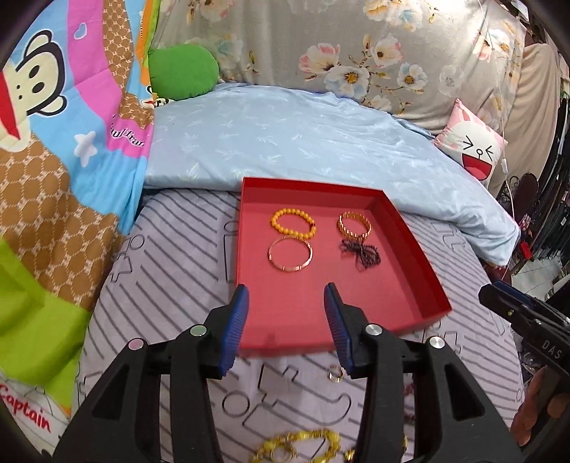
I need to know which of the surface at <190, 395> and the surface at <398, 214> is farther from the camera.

surface at <398, 214>

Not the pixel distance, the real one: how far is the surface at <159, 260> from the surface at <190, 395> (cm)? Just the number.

23.8

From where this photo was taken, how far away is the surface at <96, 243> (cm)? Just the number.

21.2

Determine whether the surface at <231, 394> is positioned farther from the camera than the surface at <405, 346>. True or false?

true

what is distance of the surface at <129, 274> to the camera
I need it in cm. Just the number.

21.8

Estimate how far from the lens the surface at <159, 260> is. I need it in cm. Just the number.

24.2

